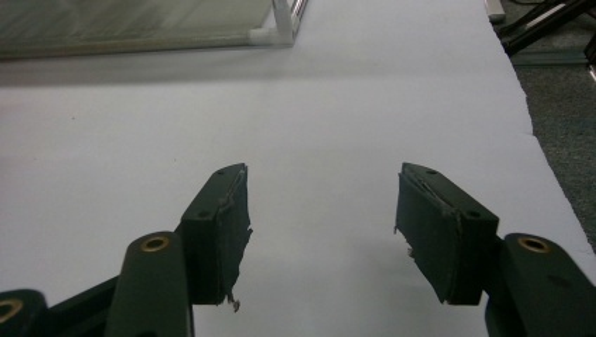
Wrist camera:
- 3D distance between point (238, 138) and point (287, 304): 98 mm
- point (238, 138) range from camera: 181 mm
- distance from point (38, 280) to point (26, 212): 49 mm
